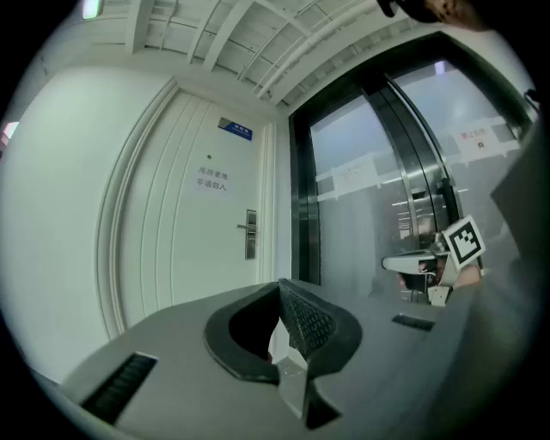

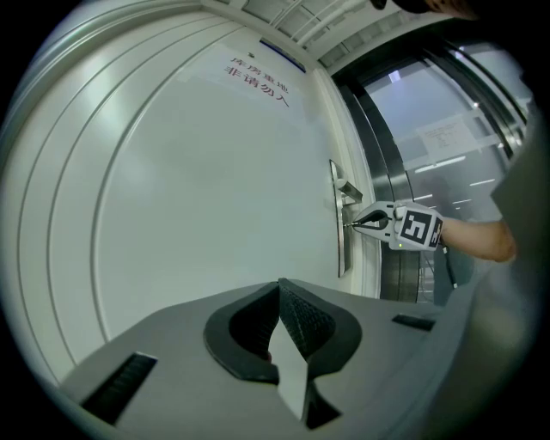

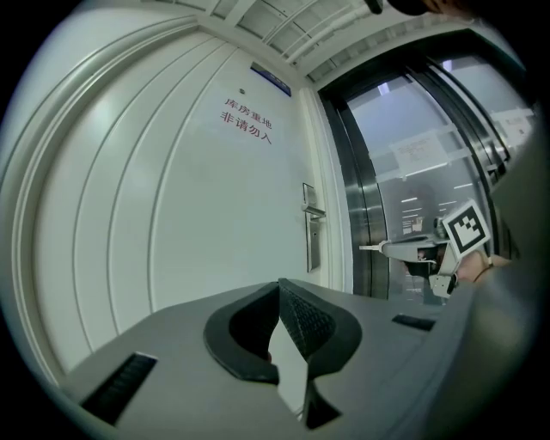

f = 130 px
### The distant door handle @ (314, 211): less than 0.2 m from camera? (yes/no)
no

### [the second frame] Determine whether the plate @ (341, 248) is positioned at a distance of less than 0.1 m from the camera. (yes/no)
no

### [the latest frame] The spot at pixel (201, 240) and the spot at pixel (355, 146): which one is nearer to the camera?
the spot at pixel (201, 240)

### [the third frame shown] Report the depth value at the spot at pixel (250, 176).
0.338 m

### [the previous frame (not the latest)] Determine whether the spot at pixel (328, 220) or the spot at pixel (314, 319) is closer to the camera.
the spot at pixel (314, 319)

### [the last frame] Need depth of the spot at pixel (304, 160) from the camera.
0.542 m

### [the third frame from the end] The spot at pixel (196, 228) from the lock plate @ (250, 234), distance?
0.343 m

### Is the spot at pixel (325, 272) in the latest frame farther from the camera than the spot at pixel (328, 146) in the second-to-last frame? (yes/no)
yes

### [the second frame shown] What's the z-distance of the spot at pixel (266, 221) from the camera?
0.193 m

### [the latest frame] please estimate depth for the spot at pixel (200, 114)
0.258 m

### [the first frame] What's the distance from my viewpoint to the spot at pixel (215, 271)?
0.685 m

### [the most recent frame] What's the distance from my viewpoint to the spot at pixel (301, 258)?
0.418 m

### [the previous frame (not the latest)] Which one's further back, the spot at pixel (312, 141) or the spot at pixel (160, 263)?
the spot at pixel (312, 141)

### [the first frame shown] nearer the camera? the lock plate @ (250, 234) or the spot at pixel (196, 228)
the spot at pixel (196, 228)

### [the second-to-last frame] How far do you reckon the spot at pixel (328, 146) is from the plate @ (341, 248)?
0.325 m

